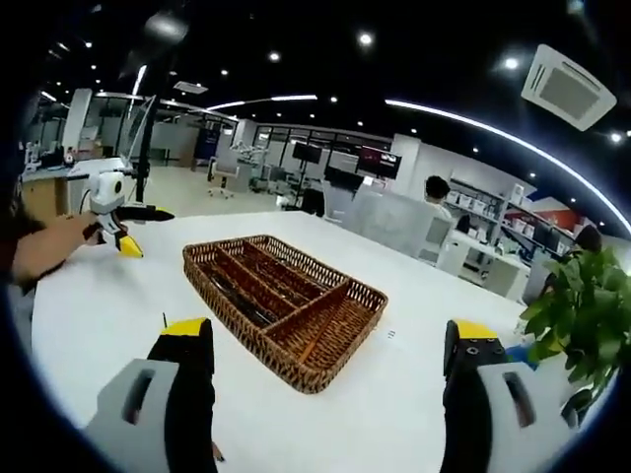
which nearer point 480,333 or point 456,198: point 480,333
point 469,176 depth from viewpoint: 3.77 metres
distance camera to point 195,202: 3.02 metres
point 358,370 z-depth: 0.26 metres
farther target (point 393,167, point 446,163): point 446,163
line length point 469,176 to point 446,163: 0.64 metres
